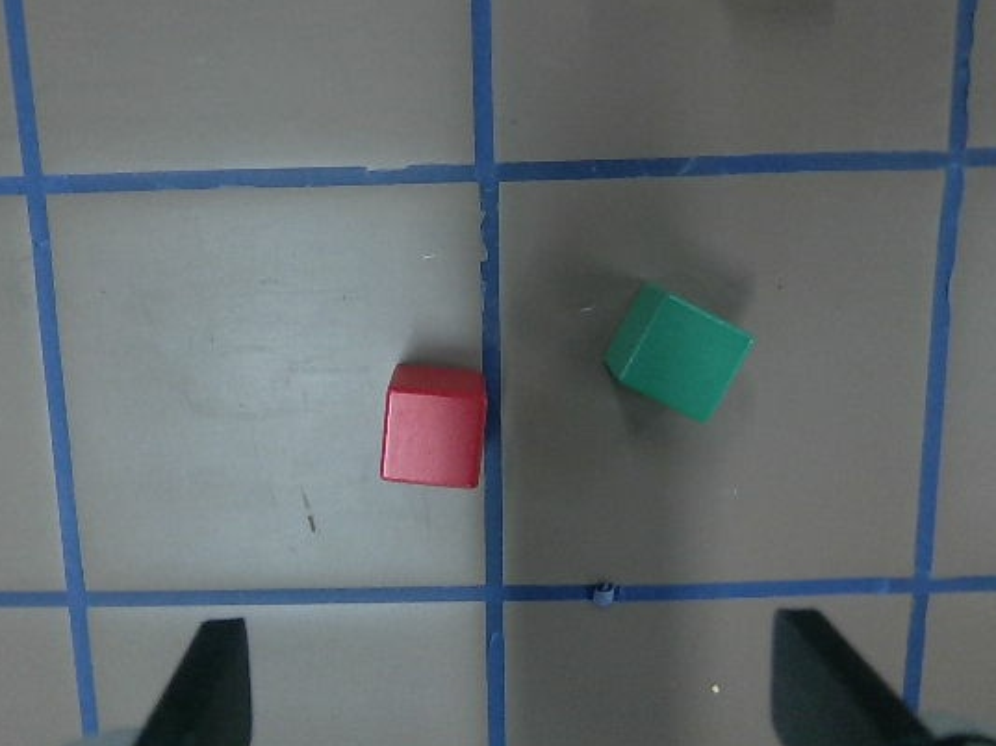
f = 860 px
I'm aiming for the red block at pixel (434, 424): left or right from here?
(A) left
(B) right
(A) left
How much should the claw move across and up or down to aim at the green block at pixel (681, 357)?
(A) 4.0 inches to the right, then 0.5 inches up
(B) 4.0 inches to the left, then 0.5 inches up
(A) 4.0 inches to the right, then 0.5 inches up
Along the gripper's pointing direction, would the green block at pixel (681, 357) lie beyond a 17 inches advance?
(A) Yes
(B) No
(B) No
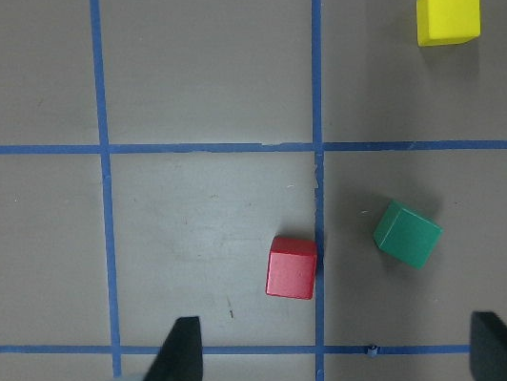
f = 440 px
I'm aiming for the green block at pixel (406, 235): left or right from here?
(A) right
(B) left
(A) right
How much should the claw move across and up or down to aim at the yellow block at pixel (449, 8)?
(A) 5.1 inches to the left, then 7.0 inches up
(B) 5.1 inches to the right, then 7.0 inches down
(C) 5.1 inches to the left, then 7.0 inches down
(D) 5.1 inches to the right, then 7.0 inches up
(D) 5.1 inches to the right, then 7.0 inches up
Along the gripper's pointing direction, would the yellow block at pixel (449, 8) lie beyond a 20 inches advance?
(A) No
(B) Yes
(A) No
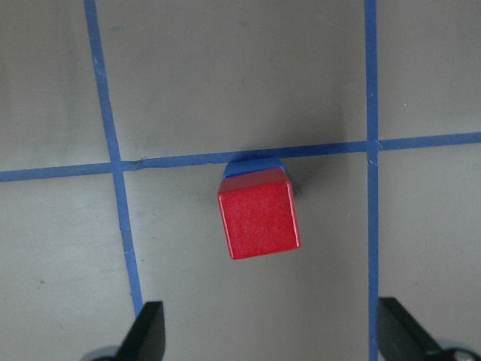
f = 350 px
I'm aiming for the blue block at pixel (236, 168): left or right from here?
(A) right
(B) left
(B) left
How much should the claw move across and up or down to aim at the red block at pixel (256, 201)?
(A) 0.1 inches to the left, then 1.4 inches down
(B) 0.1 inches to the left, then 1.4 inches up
(B) 0.1 inches to the left, then 1.4 inches up
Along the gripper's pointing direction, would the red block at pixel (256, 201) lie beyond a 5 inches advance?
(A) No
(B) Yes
(A) No
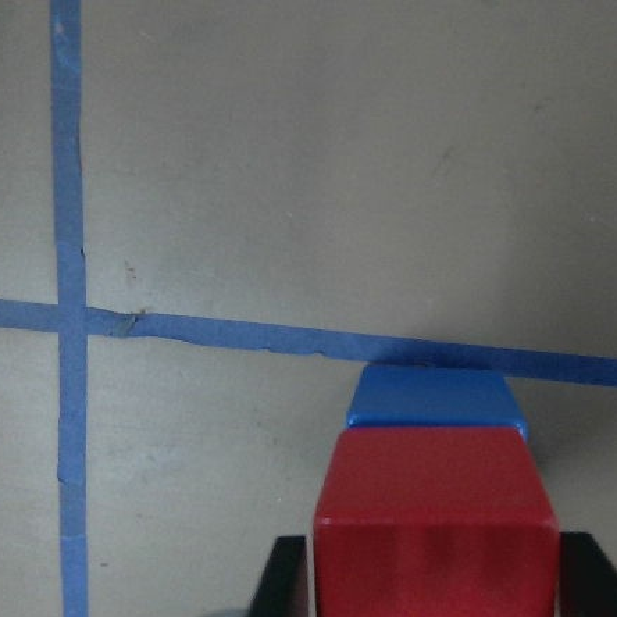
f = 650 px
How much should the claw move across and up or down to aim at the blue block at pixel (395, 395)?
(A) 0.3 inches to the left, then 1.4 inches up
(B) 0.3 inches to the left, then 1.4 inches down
(A) 0.3 inches to the left, then 1.4 inches up
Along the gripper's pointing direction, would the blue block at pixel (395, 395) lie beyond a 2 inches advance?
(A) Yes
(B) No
(B) No
